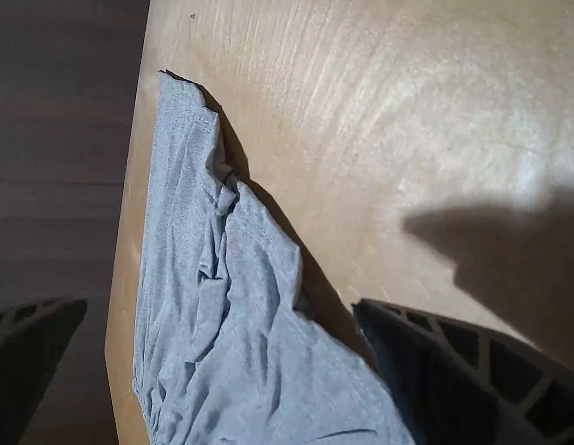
> Compute the depth of the wrinkled pants at (x=239, y=385) in camera coordinates.
27.1 cm.
> Out of the point at (x=250, y=210) and the point at (x=375, y=405), which is closer in?
The point at (x=375, y=405).
> depth of the point at (x=251, y=35) relative to the point at (x=370, y=296), how much more
7.7 cm.
> Distance from the point at (x=24, y=346) to the wrinkled pants at (x=239, y=385)?
21.6 cm.
> What's the camera depth reading for the point at (x=24, y=346)?
7.3 cm.
